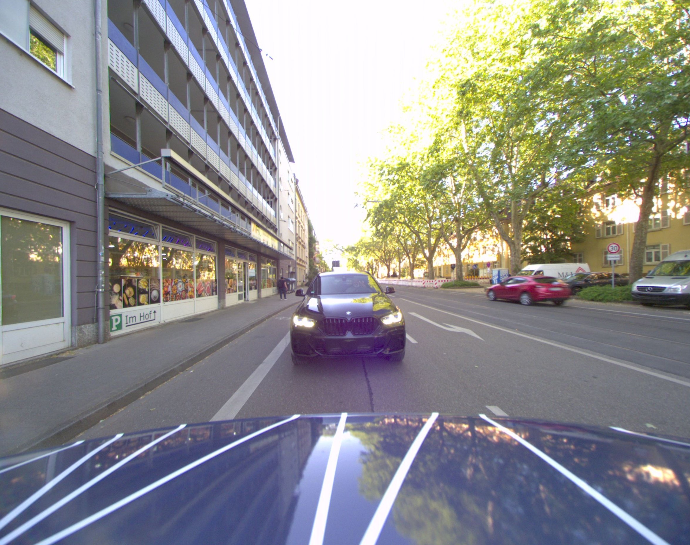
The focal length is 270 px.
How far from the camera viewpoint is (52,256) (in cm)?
493

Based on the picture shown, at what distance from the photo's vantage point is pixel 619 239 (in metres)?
26.4

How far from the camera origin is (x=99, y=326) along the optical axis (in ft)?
18.2

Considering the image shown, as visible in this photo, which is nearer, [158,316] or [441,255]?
[158,316]

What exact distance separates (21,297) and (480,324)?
35.7ft

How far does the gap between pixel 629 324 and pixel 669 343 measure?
9.36 feet

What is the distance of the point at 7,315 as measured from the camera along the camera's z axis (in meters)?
4.21

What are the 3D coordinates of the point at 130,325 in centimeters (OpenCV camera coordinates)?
(-538, 133, 670)

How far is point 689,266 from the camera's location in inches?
498

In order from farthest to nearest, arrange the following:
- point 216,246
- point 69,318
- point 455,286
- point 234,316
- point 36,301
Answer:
point 455,286
point 216,246
point 234,316
point 69,318
point 36,301

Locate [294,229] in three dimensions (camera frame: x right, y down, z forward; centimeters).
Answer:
(-671, -559, 3563)

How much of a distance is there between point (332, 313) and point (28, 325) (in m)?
5.14

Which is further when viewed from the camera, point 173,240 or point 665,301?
point 665,301

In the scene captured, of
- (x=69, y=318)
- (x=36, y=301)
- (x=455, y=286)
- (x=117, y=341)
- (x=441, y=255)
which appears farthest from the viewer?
(x=441, y=255)

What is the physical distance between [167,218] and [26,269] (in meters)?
3.17

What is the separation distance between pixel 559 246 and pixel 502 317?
31167 mm

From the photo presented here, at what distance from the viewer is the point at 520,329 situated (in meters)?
7.72

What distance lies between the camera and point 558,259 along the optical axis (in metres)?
28.9

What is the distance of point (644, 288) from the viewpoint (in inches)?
470

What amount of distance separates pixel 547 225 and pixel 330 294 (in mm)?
32926

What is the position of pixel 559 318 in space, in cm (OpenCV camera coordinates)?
(774, 166, 970)

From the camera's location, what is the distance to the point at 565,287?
37.0 ft

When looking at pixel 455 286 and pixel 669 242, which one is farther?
pixel 455 286
